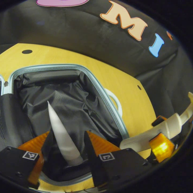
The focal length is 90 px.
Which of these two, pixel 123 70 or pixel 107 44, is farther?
pixel 123 70

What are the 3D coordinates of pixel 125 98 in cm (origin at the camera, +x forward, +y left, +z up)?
(44.3, -15.8, -1.1)

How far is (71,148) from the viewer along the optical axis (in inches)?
4.25

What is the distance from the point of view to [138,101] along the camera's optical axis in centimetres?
53.3

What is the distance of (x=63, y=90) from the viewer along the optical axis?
0.244 metres

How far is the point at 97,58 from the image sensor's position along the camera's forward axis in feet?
1.748

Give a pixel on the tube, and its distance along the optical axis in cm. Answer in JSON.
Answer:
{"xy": [62, 136], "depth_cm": 12.0}

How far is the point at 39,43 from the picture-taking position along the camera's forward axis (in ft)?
1.081

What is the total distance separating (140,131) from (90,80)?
14.95 inches

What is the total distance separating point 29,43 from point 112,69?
1.935ft

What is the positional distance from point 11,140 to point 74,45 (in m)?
0.543

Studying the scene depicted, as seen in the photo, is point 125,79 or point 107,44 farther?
point 125,79

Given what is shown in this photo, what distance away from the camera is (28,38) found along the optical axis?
0.264 metres

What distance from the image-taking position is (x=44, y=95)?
19.8 cm

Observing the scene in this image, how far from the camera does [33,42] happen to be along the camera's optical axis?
30.4cm

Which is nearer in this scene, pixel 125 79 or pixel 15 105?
pixel 15 105

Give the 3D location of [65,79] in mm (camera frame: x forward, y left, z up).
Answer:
(249, 95, 60)

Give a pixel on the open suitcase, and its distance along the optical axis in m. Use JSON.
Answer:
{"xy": [102, 97], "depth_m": 0.244}
